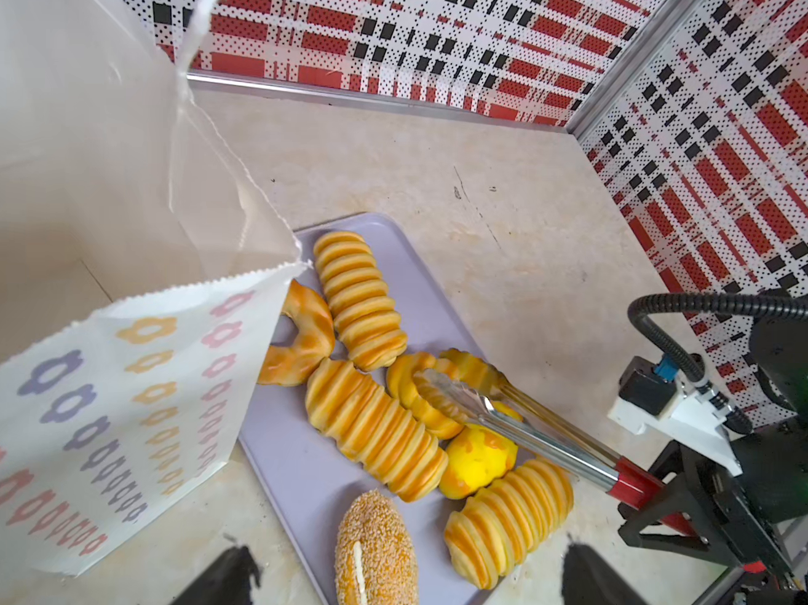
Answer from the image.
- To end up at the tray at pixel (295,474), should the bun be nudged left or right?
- Left
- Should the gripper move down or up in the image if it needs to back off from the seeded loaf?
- Up
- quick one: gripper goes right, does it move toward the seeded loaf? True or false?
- False
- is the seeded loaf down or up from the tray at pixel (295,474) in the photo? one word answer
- Down
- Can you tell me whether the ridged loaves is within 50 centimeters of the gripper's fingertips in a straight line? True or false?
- True
